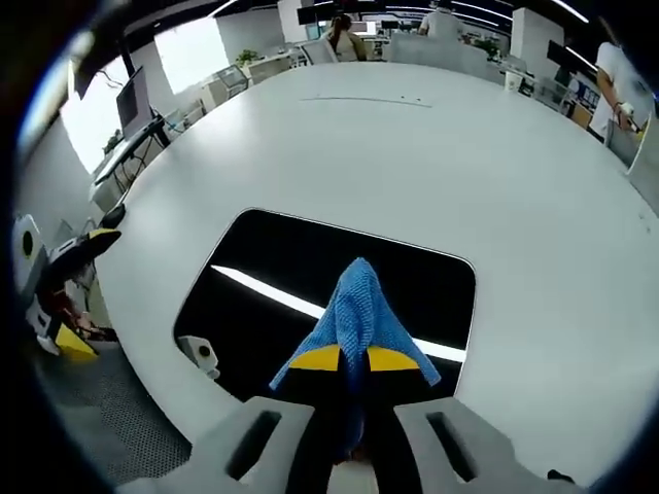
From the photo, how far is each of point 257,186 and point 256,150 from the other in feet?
0.331

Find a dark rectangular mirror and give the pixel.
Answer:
(268, 278)

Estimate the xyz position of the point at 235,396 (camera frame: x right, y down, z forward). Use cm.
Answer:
(-7.6, 10.4, 11.4)

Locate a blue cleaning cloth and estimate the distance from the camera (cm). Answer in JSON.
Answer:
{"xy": [358, 314], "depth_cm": 10.3}

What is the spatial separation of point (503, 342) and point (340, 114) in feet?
1.283

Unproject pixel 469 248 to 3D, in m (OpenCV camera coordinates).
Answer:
(0.106, -0.002, 0.159)

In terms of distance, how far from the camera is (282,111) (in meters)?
0.383

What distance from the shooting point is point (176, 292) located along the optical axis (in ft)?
0.559

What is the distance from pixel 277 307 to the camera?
0.149 metres

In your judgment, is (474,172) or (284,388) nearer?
(284,388)

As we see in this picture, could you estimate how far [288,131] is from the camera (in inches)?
12.29

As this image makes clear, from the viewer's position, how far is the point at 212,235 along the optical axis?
204 mm

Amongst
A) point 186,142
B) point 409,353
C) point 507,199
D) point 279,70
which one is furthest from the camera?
point 279,70

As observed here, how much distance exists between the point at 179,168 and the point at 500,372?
1.859 feet

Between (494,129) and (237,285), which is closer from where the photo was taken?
(237,285)

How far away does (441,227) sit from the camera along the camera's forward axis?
0.568ft

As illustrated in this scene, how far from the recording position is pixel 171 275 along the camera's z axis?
0.601 ft

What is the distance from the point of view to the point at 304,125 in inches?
12.52

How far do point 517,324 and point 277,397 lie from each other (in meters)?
0.166
